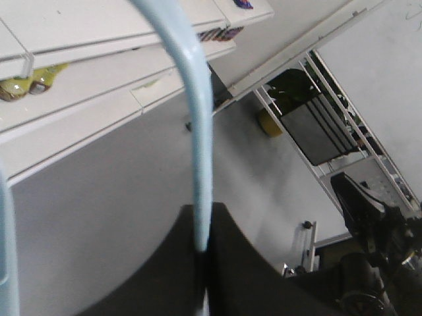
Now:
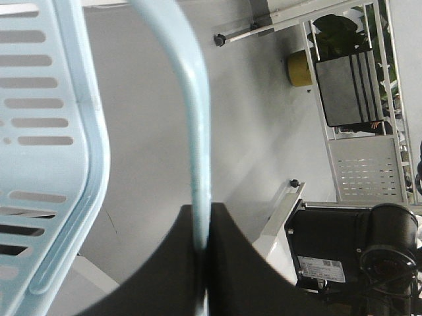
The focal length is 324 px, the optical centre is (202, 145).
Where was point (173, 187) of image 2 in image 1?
hidden
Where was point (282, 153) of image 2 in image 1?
[284, 202]
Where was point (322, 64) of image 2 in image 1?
[286, 116]
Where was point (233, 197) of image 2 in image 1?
hidden
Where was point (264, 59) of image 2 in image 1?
[236, 125]
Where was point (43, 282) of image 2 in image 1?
out of view
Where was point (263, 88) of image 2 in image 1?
[244, 150]
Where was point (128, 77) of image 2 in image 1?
[122, 191]
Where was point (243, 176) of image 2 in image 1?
[255, 239]
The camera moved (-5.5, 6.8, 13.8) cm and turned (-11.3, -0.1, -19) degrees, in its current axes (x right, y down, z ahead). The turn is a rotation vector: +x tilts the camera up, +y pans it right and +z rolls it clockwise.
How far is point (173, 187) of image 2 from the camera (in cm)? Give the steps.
Match in image 1: hidden, so can't triangulate
Depth ≈ 141.5 cm
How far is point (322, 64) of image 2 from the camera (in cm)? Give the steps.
Match in image 1: (286, 116)
Lens distortion: small
Without the rotation = (286, 116) rotated by (11.3, 0.1, 19) degrees = (305, 81)
Shift in x = 305 − 322 = -17 px
Pixels from centre = 305 − 202 = 103 px
Depth = (focal length × move right − pixels from centre × move ahead) ÷ shift = (324 × (-5.5) − 103 × 13.8) ÷ (-17) = (-1782 − 1421.4) ÷ (-17) = -3203.4 ÷ (-17) = 188.4 cm
